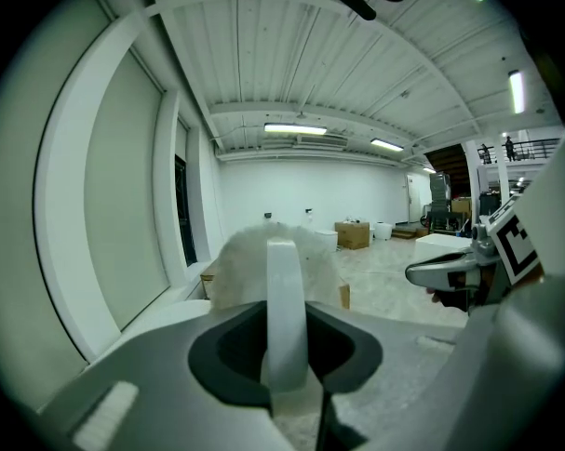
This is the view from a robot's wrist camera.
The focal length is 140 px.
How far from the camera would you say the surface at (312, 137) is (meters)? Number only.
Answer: 2.847
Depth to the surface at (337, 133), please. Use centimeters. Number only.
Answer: 285.4
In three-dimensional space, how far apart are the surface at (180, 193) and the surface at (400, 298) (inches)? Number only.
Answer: 123.2
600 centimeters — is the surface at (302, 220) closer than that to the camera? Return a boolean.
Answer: true
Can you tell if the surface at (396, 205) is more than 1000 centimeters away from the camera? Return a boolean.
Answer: false
